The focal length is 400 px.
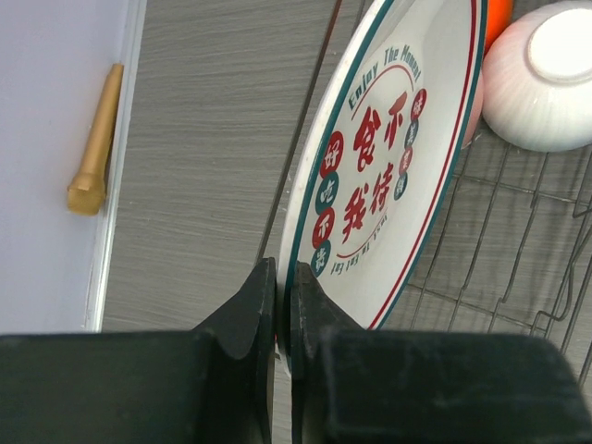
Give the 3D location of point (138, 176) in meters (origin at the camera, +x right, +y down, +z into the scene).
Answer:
(-0.209, -0.061, 0.523)

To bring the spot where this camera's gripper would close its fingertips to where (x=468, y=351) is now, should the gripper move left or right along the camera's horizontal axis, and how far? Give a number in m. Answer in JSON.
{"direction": "right", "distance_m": 0.021}

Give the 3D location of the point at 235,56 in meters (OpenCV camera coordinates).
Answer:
(-0.075, -0.203, 0.488)

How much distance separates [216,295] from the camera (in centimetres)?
46.5

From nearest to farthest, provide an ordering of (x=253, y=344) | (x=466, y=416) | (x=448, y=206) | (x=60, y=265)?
(x=466, y=416) → (x=253, y=344) → (x=448, y=206) → (x=60, y=265)

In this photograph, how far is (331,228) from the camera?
168 mm

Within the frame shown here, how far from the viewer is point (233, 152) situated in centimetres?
47.6

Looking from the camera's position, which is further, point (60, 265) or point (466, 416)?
point (60, 265)

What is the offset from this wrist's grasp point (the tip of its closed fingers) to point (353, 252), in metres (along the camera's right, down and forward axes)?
(0.035, -0.004, 0.048)

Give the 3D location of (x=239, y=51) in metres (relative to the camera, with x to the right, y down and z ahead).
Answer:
(-0.070, -0.209, 0.487)

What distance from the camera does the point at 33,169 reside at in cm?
50.2

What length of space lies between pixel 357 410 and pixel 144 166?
1.761ft

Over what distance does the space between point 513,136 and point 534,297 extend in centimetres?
14.2

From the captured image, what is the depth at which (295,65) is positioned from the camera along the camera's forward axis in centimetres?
45.8

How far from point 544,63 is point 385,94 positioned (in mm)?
187

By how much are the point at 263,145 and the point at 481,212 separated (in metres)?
0.242

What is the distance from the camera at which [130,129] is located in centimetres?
53.6

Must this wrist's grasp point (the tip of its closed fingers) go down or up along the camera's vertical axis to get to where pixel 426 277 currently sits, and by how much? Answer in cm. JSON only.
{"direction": "down", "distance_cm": 3.4}

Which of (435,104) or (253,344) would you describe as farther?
(435,104)

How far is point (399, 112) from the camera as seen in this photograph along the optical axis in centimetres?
19.2

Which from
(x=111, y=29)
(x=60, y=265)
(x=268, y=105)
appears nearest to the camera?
(x=268, y=105)

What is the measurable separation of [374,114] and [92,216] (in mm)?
518

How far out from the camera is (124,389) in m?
0.031

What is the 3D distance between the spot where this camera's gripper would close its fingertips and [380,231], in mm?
88

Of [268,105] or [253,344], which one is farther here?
[268,105]

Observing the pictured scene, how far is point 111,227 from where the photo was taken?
535mm
